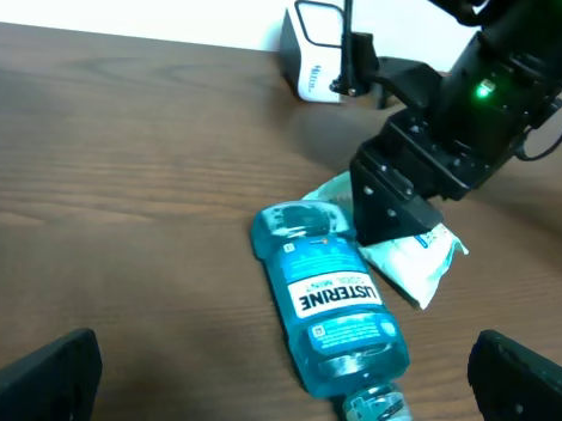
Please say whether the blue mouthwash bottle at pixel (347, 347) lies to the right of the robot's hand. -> yep
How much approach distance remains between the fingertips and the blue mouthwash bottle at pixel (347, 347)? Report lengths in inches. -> 3.4 in
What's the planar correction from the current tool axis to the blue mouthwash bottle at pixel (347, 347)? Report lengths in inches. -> 1.4 in to the right and 3.3 in down
